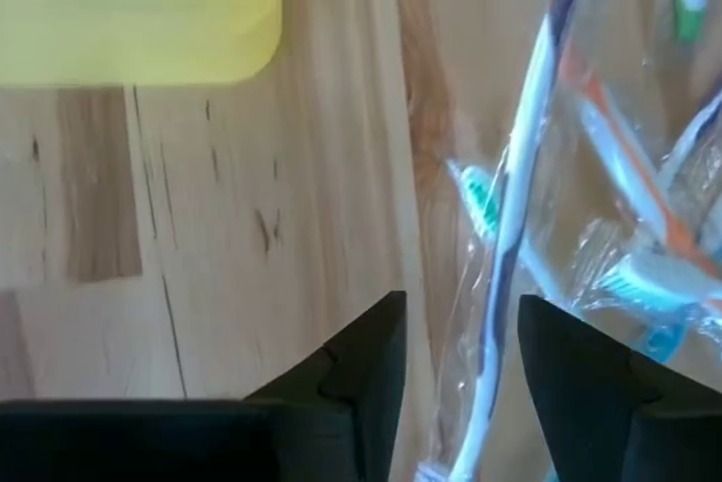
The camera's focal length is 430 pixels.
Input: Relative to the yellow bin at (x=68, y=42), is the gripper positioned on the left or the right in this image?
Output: right
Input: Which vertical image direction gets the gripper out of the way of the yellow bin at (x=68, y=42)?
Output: down
